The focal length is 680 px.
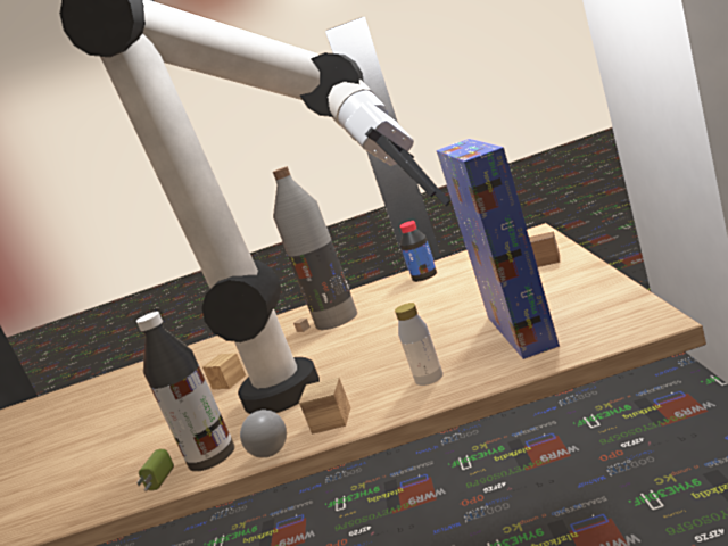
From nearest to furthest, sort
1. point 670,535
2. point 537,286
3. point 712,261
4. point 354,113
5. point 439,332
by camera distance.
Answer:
point 537,286, point 354,113, point 439,332, point 670,535, point 712,261

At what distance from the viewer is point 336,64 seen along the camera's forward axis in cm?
103.5

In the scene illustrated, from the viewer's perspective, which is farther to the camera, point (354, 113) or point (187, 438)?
point (354, 113)

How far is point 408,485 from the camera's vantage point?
179.8cm

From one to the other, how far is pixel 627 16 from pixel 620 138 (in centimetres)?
38.1

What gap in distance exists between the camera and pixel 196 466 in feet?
3.021

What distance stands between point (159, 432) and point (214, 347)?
0.343 meters

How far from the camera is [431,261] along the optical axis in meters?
1.370

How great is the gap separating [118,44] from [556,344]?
0.697 metres

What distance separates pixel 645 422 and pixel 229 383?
3.627 ft

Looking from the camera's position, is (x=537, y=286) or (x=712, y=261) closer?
(x=537, y=286)

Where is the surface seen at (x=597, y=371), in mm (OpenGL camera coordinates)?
(295, -124, -851)

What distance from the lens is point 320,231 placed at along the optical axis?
1.245 meters

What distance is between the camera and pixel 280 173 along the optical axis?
4.030 feet

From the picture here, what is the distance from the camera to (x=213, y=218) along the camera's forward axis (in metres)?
0.958

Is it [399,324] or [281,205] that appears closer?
[399,324]

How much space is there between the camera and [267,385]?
102.6 cm

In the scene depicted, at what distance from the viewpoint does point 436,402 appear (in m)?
0.882

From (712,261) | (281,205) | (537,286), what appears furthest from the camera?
(712,261)

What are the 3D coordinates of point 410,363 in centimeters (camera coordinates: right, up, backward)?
(6.4, -12.5, -93.6)

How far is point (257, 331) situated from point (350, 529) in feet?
3.027

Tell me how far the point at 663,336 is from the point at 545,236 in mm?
397

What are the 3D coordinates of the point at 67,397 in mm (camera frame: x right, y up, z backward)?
(-630, -265, -1436)
